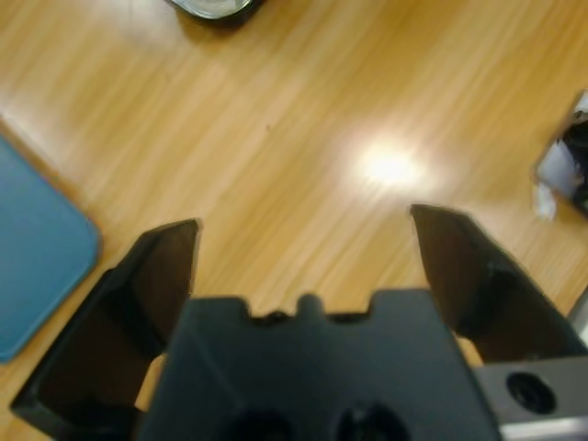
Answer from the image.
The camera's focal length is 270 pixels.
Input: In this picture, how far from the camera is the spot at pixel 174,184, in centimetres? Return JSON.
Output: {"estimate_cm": 23.9}
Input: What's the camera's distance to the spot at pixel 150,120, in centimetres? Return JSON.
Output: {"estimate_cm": 23.7}
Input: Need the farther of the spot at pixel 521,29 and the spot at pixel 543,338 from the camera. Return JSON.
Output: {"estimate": "spot at pixel 521,29"}
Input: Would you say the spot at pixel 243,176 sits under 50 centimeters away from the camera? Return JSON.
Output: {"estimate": true}
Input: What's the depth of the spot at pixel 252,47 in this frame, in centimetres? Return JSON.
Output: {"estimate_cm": 23.9}
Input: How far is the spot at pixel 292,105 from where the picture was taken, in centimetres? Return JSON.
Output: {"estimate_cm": 24.0}
